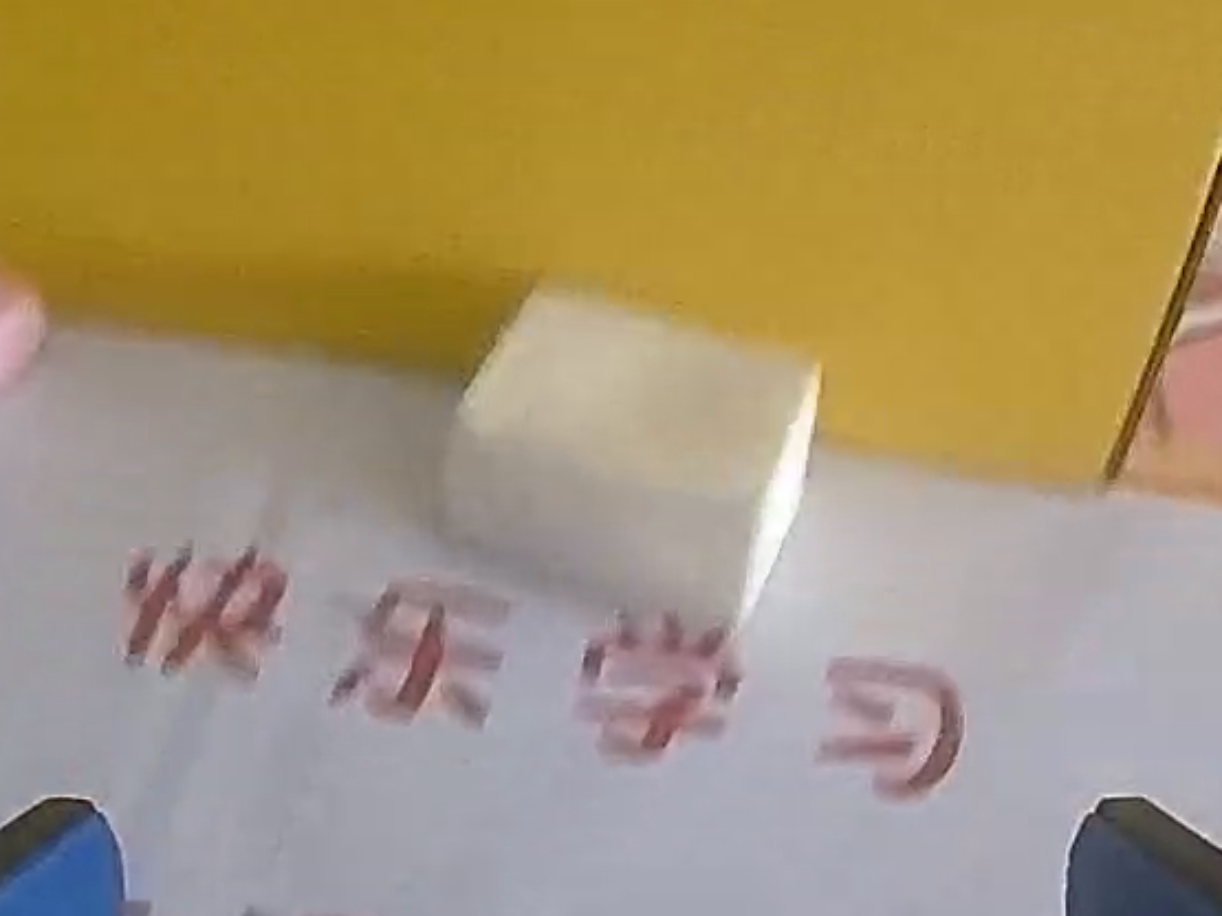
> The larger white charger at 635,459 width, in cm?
around 5.4 centimeters
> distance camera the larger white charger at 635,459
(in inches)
around 9.9 inches
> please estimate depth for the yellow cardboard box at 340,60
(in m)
around 0.254 meters
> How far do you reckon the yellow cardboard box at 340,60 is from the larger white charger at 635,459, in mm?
around 78 millimeters
